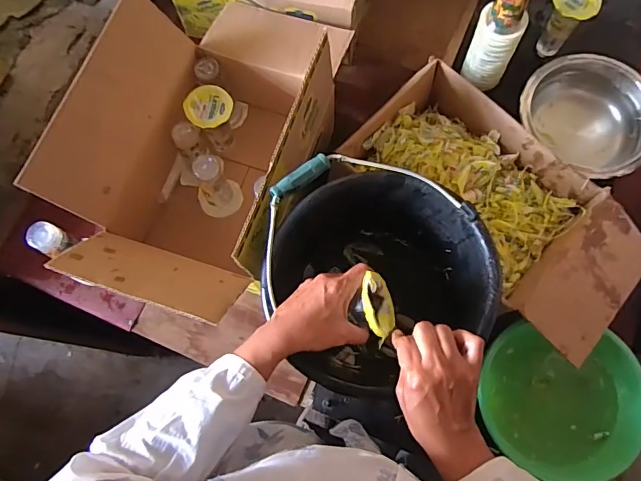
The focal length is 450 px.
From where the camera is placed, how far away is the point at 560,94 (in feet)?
2.628

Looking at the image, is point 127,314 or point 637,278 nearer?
point 637,278

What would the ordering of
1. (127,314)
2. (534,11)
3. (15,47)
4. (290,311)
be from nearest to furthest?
(290,311), (127,314), (15,47), (534,11)

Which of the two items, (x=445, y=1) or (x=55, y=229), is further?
(x=445, y=1)

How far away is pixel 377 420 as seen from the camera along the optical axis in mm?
681

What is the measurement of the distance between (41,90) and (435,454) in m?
0.897

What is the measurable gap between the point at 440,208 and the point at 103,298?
0.567 m

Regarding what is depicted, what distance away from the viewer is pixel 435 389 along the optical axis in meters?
0.408

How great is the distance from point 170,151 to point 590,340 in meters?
0.702

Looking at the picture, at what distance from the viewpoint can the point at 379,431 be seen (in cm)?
67.4

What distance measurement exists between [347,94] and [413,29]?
19.3 cm

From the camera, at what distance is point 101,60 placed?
24.60 inches

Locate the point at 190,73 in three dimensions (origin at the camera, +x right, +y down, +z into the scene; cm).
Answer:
(-20.8, -26.3, 73.6)

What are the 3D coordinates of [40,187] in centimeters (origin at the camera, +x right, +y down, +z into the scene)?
(-36.6, -6.8, 59.4)

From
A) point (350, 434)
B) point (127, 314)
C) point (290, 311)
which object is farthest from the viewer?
point (127, 314)

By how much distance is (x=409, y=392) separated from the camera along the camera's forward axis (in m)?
0.418

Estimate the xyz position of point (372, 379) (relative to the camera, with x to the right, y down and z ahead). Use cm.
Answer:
(7.6, 20.4, 63.7)

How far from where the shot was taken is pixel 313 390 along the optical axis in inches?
27.68

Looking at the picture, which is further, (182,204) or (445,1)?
(445,1)

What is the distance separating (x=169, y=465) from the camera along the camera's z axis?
38.6 cm

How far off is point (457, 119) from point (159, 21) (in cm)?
48.4

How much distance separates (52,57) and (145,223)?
394 millimetres

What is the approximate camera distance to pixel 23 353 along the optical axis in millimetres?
1363
